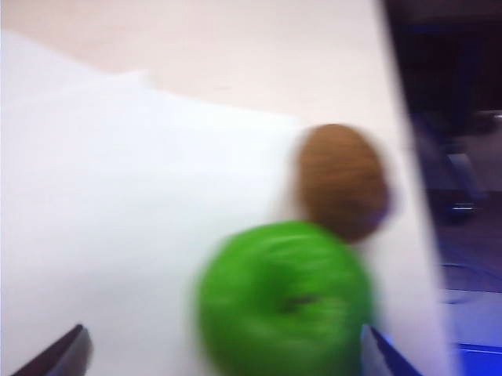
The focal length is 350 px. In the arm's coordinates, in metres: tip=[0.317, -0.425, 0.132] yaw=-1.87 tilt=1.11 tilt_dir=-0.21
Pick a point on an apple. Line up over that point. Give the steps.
Apple: at (285, 293)
Going straight down, the gripper lands at: (243, 352)
Error right in the picture ≈ 0.014 m
Error up in the picture ≈ 0.021 m
Picture right, in the arm's axes = (cos(yaw), sin(yaw)) = (cos(-1.87), sin(-1.87)) = (-0.295, -0.956)
Picture up, in the arm's axes = (-sin(yaw), cos(yaw)) = (0.956, -0.295)
Move = error right × picture right + error up × picture up = 0.014 × (-0.295, -0.956) + 0.021 × (0.956, -0.295) = (0.016, -0.020) m
Target = tip + move = (0.317, -0.425) + (0.016, -0.020) = (0.333, -0.445) m
Distance to move = √(0.016² + (-0.020)²) = 0.026 m
Lined up before the move (within 0.02 m)? 0.026 ≥ 0.02, so no
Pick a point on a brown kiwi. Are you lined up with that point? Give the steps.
Brown kiwi: at (342, 187)
Going straight down, the gripper lands at: (243, 352)
Error right in the picture ≈ 0.041 m
Error up in the picture ≈ 0.073 m
Picture right, in the arm's axes = (cos(yaw), sin(yaw)) = (cos(-1.87), sin(-1.87)) = (-0.295, -0.956)
Picture up, in the arm's axes = (-sin(yaw), cos(yaw)) = (0.956, -0.295)
Move = error right × picture right + error up × picture up = 0.041 × (-0.295, -0.956) + 0.073 × (0.956, -0.295) = (0.058, -0.061) m
Target = tip + move = (0.317, -0.425) + (0.058, -0.061) = (0.375, -0.486) m
Distance to move = √(0.058² + (-0.061)²) = 0.084 m
Lined up (within 0.02 m)? 0.084 ≥ 0.02, so no
